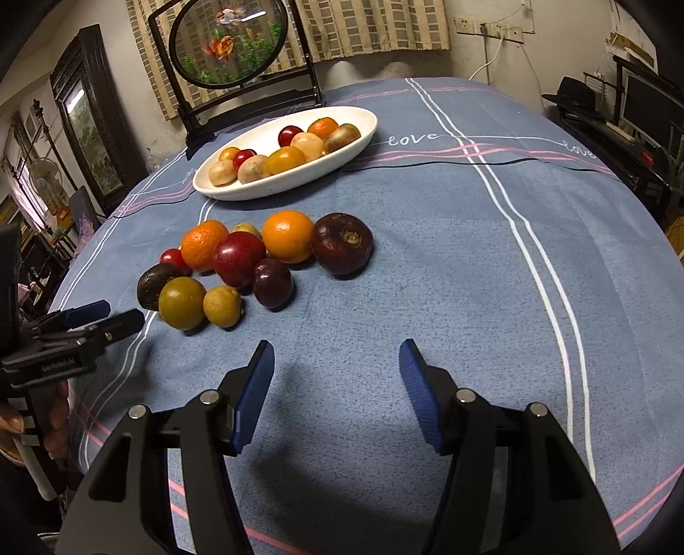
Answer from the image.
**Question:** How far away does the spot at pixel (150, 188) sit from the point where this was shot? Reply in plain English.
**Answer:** The spot at pixel (150, 188) has a depth from the camera of 0.436 metres.

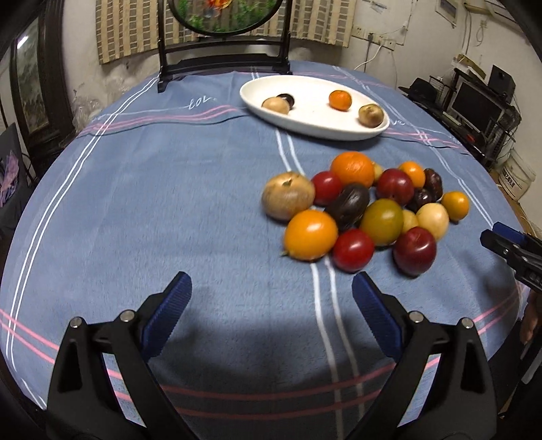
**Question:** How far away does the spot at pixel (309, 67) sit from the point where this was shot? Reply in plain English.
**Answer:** The spot at pixel (309, 67) has a depth from the camera of 0.558 metres.

